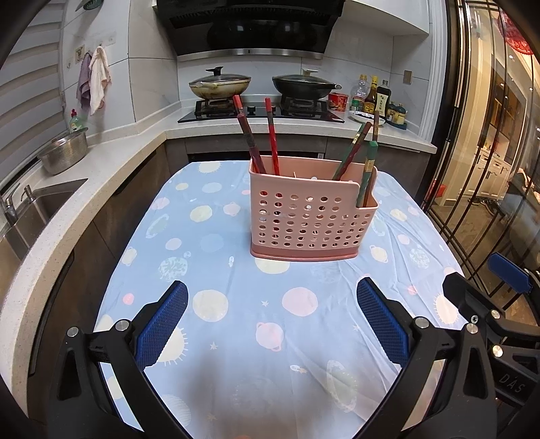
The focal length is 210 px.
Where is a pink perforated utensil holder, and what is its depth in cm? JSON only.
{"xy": [302, 218], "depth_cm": 27.5}
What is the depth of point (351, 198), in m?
0.252
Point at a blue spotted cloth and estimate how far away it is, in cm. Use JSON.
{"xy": [272, 351], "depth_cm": 21.4}
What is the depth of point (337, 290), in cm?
28.2
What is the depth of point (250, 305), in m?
0.262
